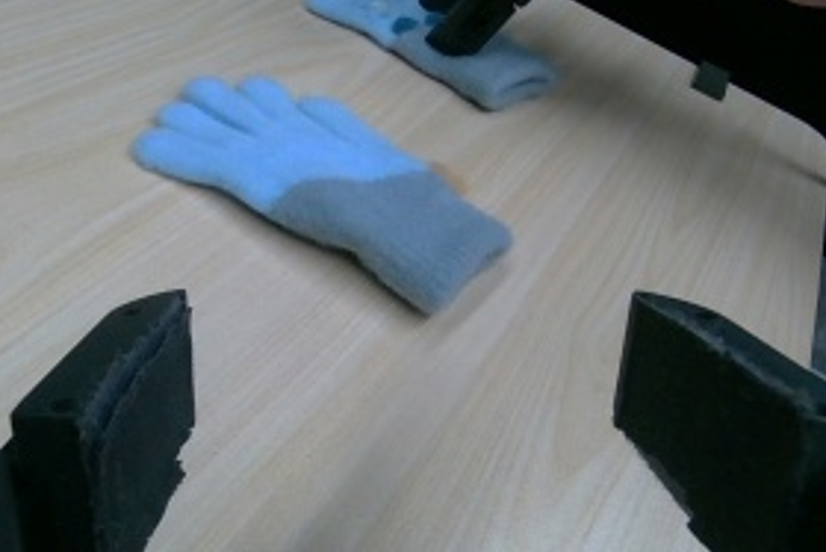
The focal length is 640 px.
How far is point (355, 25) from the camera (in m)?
0.33
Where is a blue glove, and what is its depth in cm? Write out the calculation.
Pixel: (287, 152)
Edge pixels: (177, 101), (488, 263)
Apparent size = √((488 - 177)² + (263 - 101)²) = 351 px
Real size ≈ 13.2 cm
Depth = focal length × real size / apparent size = 640 × 13.2 / 351 = 24.1 cm
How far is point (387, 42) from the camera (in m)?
0.32
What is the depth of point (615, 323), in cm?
23.3
